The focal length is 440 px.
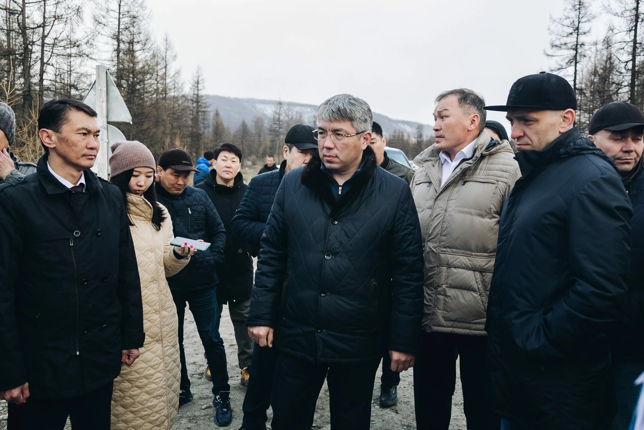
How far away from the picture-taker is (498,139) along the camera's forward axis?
4055mm

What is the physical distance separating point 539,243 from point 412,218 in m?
0.74

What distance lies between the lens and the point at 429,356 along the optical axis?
9.74 ft

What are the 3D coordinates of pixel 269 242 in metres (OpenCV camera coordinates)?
(-0.32, 0.17, 2.67)

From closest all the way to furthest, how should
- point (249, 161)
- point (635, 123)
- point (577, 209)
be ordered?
point (577, 209) → point (635, 123) → point (249, 161)

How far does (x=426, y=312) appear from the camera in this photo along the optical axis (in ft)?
9.30

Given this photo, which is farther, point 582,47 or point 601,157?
point 582,47

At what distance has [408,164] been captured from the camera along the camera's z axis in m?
16.2

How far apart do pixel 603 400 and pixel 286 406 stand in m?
1.59

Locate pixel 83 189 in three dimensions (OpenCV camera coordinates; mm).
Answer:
(-1278, -136, 2342)

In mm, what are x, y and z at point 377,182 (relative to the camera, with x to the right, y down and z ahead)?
(325, -189, 2572)

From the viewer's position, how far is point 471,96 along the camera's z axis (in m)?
2.97

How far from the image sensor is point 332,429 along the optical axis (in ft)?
8.44

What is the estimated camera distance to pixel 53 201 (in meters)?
2.19

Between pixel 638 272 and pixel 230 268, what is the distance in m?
3.39

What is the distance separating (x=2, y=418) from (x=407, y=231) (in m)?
3.57

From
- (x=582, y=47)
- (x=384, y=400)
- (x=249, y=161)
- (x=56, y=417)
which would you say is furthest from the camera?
(x=249, y=161)

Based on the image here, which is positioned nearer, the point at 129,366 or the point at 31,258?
the point at 31,258

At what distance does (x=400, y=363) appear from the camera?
245cm

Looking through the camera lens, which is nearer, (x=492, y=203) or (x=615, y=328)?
(x=615, y=328)

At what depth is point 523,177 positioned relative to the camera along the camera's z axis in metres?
2.23

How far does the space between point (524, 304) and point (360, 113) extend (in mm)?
1342

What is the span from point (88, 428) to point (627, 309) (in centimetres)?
283
